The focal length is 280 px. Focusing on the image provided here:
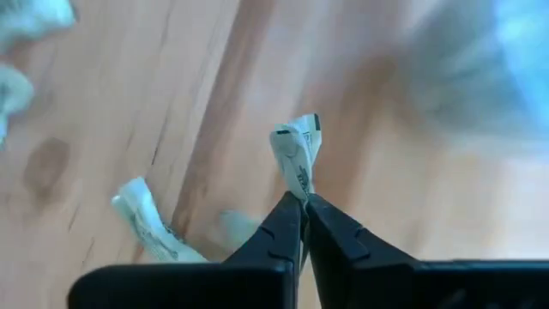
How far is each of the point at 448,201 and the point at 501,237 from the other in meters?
0.04

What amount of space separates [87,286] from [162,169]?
4.25 inches

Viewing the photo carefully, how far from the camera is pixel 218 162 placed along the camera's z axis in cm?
14.1

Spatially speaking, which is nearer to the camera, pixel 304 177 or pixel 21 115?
pixel 304 177

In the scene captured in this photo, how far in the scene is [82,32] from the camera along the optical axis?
0.448ft

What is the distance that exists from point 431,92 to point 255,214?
4.58 inches

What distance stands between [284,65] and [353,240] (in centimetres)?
10.4

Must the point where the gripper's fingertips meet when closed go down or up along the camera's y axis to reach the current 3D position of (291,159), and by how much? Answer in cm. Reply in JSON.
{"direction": "up", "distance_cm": 1.7}

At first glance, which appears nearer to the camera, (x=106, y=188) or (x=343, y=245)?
(x=343, y=245)

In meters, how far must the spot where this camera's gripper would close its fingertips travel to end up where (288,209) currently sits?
0.02

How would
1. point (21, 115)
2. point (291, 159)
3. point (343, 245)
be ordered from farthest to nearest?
point (21, 115)
point (291, 159)
point (343, 245)

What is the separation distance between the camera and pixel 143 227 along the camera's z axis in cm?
12.7

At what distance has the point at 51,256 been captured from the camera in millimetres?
133

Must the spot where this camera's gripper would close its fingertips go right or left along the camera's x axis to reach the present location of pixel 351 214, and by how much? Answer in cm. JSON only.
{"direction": "right", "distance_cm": 2.9}

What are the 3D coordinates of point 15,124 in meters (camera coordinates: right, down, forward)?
(-0.126, -0.015, 0.132)

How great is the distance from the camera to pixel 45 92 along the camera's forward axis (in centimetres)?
13.4

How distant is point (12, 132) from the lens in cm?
13.2

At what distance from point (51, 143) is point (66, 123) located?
0.039 ft

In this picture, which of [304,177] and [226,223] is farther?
[226,223]

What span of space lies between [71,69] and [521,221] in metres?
0.25

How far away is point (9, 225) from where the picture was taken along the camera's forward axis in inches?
5.17

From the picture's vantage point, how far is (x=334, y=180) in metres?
0.15

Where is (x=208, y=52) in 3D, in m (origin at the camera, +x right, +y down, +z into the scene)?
(-0.035, -0.052, 0.142)

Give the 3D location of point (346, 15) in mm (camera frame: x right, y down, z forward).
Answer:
(38, -76, 150)

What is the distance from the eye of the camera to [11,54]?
0.13m

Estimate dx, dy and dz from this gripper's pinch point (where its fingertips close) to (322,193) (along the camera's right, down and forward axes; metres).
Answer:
(0.014, 0.001, 0.037)

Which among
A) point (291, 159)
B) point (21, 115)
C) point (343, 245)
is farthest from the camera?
point (21, 115)
